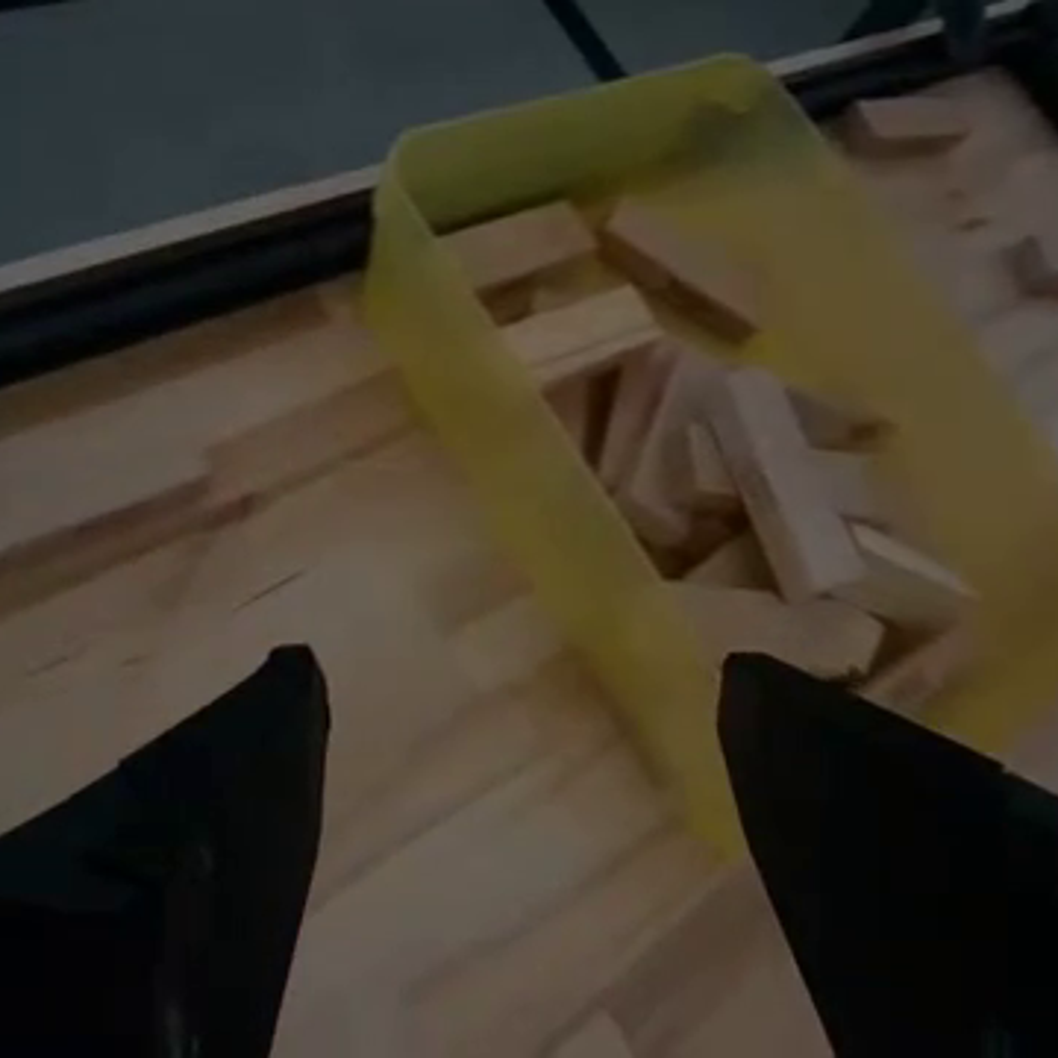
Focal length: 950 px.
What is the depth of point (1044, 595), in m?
0.35
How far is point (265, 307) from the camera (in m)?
0.33
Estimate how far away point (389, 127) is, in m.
1.53
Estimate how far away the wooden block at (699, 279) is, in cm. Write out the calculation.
Physical size ≈ 7.4 cm
Edges: (608, 219), (757, 318)
Size in pixels = √((757 − 608)² + (318 − 219)²) = 179 px
Depth = focal length × physical size / size in pixels = 950 × 7.4 / 179 = 39.3 cm
